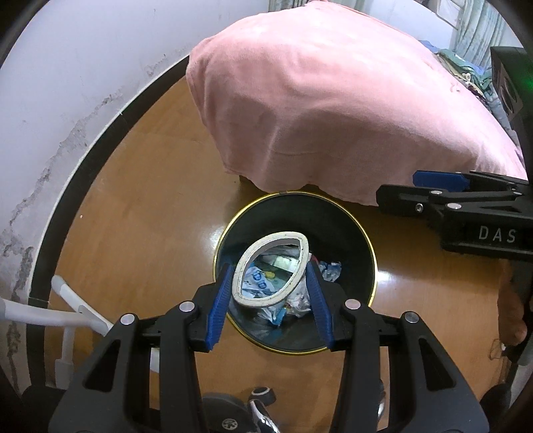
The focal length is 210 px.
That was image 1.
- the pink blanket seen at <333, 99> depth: 21.4 centimeters
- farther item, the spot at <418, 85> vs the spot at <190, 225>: the spot at <190, 225>
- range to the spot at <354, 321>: 6.6 centimeters
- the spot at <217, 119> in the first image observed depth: 32.2 centimeters
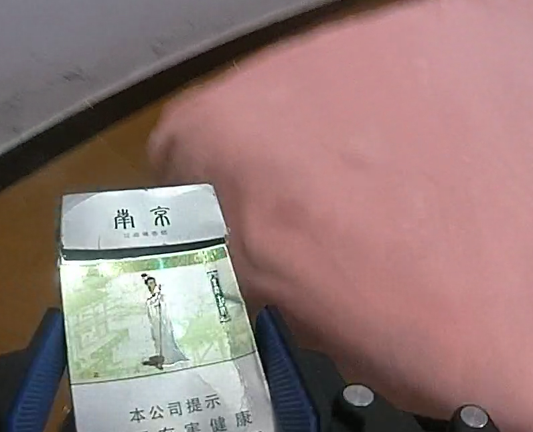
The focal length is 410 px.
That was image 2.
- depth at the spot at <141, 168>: 95.8 centimeters
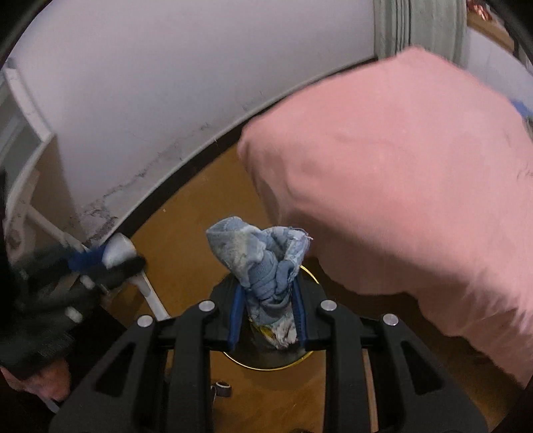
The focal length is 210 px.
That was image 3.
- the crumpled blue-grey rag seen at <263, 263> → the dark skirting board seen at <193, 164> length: 97.2 centimeters
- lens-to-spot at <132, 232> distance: 86.1 centimeters
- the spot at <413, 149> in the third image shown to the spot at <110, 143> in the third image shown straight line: 95.2 centimeters
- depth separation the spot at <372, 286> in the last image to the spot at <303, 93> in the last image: 12.5 centimeters
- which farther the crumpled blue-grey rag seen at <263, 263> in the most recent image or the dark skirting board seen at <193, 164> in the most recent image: the dark skirting board
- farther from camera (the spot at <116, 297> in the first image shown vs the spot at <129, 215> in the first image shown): the spot at <129, 215> in the first image shown
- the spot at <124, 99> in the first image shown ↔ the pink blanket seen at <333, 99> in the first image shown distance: 83.4 centimeters
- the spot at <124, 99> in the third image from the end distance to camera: 58.0 centimeters
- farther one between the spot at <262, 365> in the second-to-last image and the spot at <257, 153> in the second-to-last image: the spot at <257, 153> in the second-to-last image
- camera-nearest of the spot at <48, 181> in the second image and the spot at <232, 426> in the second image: the spot at <232, 426> in the second image
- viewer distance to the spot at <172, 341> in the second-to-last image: 10.5 centimeters
